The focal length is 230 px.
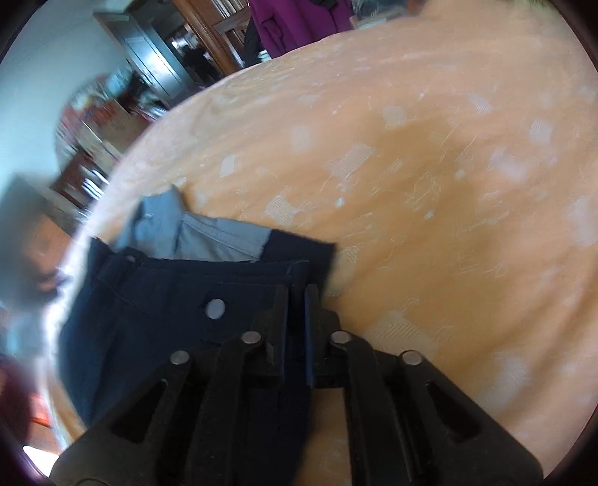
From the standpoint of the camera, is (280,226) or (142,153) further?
(142,153)

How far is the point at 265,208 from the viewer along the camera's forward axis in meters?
0.206

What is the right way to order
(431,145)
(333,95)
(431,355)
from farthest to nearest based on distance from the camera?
1. (333,95)
2. (431,145)
3. (431,355)

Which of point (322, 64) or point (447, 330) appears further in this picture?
point (322, 64)

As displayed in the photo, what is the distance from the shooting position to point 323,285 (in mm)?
143

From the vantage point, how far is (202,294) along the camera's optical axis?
0.173 m

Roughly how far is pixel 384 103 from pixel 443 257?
0.211 meters

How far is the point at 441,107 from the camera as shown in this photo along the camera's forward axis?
0.186 m

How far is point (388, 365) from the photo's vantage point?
7.0 centimetres

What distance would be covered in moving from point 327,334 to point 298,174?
0.540ft

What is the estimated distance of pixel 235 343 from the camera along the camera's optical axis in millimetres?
76

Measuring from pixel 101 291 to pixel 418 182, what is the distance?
36.4 centimetres

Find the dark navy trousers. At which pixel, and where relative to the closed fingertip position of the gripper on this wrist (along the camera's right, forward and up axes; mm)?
[157, 318], offset (-127, 45, -31)

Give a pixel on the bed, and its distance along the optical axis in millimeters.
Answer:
(429, 168), 155 millimeters

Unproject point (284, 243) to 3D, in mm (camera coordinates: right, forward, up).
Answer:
(-9, 173, 0)

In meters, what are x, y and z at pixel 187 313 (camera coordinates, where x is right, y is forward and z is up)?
(-0.088, 0.167, -0.056)

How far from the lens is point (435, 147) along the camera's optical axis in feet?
0.533

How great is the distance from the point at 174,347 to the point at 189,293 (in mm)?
49

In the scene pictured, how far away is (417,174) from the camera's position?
0.517 ft

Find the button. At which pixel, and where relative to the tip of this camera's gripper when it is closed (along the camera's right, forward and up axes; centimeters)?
(215, 308), offset (-6.1, 3.1, -1.2)
